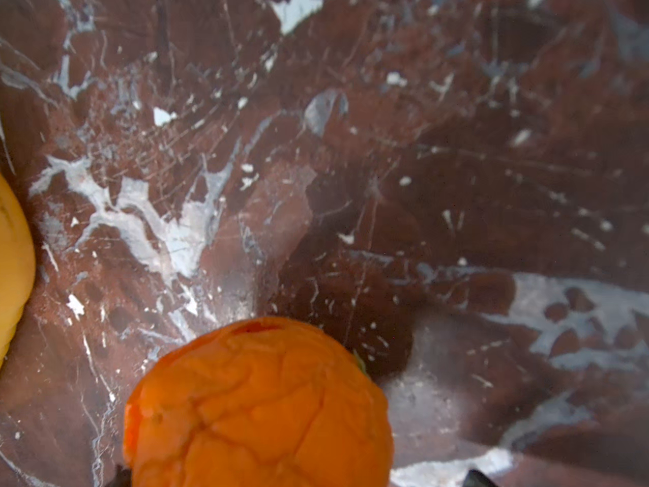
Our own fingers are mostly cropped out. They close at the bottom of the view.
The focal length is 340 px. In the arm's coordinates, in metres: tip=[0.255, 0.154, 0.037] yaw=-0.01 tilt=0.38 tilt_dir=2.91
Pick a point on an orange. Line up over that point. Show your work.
Orange: pixel (260, 443)
Going straight down, the gripper lands at: (332, 408)
Error right in the picture ≈ -0.003 m
Error up in the picture ≈ 0.026 m, ignoring height (the point only appears below the landing spot because of the viewpoint)
Picture right, in the arm's axes = (cos(yaw), sin(yaw)) = (cos(-0.01), sin(-0.01)) = (1.000, -0.010)
Picture up, in the arm's axes = (-sin(yaw), cos(yaw)) = (0.010, 1.000)
Move = error right × picture right + error up × picture up = -0.003 × (1.000, -0.010) + 0.026 × (0.010, 1.000) = (-0.003, 0.026) m
Target = tip + move = (0.255, 0.154) + (-0.003, 0.026) = (0.252, 0.180) m
Length of the move = √((-0.003)² + 0.026²) = 0.026 m
Lined up before the move (within 0.02 m)? 0.026 ≥ 0.02, so no
